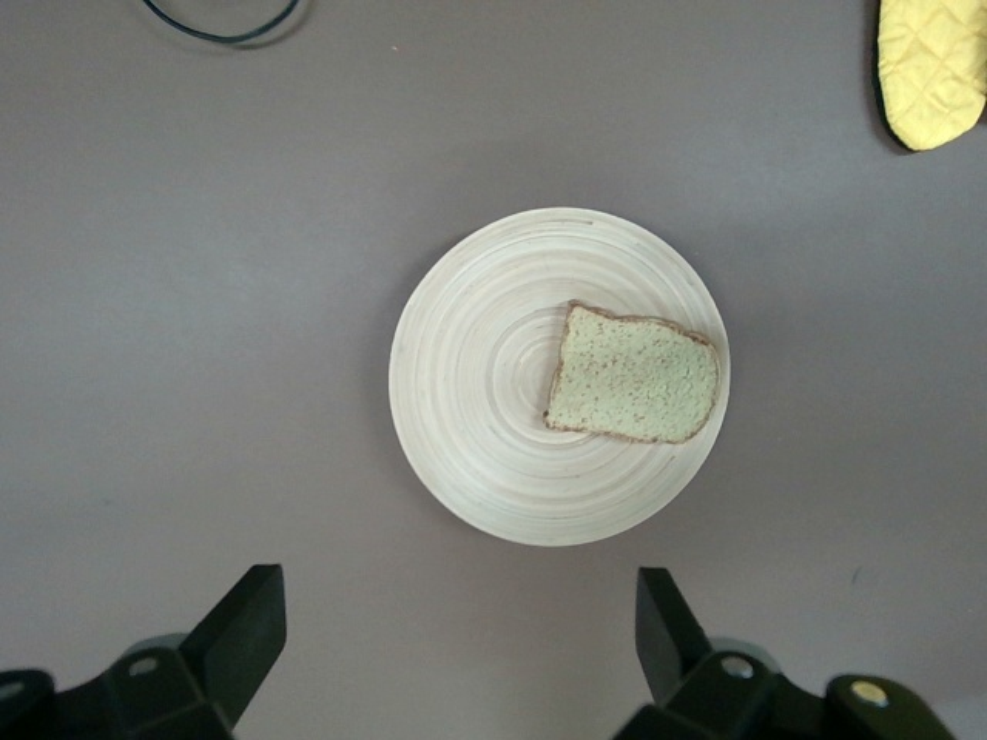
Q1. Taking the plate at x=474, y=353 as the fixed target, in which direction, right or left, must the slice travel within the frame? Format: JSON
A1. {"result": "left"}

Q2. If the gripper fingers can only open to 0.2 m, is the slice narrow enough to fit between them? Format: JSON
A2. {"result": true}

